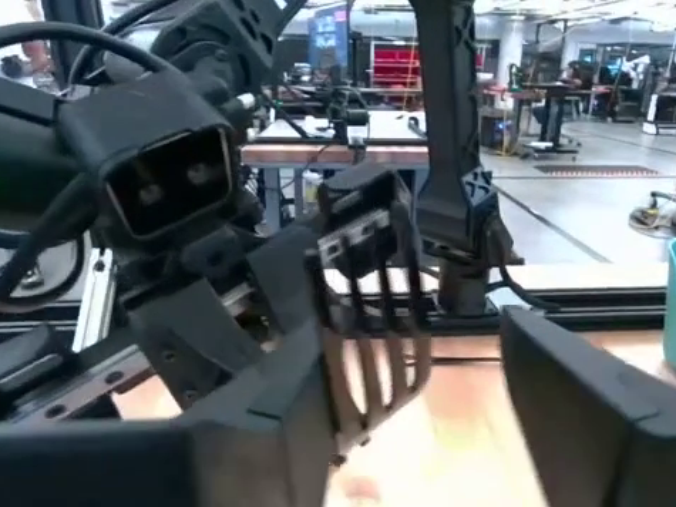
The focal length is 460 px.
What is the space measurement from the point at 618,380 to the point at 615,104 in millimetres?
5886

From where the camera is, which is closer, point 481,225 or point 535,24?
point 481,225

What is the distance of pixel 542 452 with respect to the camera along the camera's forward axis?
8.3 cm

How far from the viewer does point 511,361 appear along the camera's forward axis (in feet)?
0.31

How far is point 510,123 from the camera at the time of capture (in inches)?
195.75

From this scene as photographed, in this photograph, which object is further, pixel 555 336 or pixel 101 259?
pixel 101 259

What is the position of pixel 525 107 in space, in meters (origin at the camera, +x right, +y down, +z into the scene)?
(2.089, -1.621, 5.034)

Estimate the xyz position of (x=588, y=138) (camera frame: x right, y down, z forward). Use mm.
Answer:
(2841, -1300, 5076)

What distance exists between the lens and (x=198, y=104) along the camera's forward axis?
0.544 feet

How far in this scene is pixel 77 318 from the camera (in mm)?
518

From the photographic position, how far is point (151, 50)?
224 millimetres

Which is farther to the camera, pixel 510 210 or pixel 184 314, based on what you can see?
pixel 510 210

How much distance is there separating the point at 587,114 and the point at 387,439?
577.7 centimetres

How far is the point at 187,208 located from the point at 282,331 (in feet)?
0.18

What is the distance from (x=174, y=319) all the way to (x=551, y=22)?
5.54 m

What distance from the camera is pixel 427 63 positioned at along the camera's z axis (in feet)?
1.32

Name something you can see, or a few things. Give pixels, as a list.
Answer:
- tines (375, 355)

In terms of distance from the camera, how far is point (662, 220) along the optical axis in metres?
3.24
